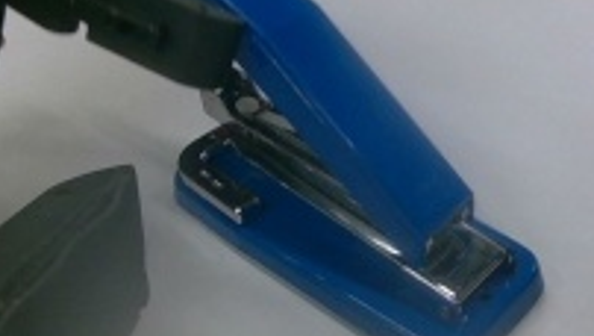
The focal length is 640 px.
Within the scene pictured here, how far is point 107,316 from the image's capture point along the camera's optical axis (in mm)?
84

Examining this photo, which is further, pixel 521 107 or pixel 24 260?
pixel 521 107

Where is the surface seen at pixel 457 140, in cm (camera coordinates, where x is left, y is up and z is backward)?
(-6.4, 1.1, -24.9)

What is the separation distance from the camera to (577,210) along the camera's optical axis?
20.8 centimetres

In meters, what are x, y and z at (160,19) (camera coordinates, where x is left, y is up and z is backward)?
(0.035, 0.039, -0.171)

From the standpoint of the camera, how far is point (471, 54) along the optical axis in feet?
0.98

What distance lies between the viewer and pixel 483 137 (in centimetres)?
24.7

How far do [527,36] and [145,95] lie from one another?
0.613ft

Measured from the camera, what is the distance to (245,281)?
8.20 inches

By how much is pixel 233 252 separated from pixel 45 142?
0.12m

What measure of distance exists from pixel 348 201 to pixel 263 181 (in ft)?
0.12

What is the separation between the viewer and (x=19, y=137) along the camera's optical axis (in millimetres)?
298

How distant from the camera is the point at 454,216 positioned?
17.0 cm

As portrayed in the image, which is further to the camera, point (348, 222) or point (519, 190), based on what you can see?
point (519, 190)

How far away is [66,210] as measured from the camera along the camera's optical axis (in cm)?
8.0

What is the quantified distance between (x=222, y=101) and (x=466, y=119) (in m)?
0.10

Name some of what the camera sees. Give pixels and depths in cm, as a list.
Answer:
- stapler [336, 128]: 17.5 cm

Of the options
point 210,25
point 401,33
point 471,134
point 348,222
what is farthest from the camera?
point 401,33
